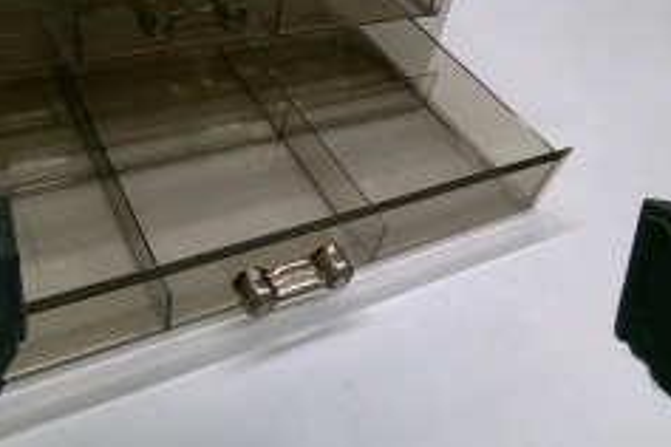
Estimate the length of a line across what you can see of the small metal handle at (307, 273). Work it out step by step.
Actual size: about 3.4 cm
Endpoints: (239, 297), (346, 261)
Apparent size = sqrt((346 - 239)^2 + (297 - 261)^2) = 113 px
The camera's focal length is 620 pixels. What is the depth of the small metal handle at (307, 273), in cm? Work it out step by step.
Depth = focal length * actual size / apparent size = 620 * 3.4 / 113 = 18.7 cm
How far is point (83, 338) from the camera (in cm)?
16.0
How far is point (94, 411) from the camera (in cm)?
15.7
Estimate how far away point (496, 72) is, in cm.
30.7
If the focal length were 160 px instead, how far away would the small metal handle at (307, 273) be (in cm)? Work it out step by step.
Depth = focal length * actual size / apparent size = 160 * 3.4 / 113 = 4.8 cm
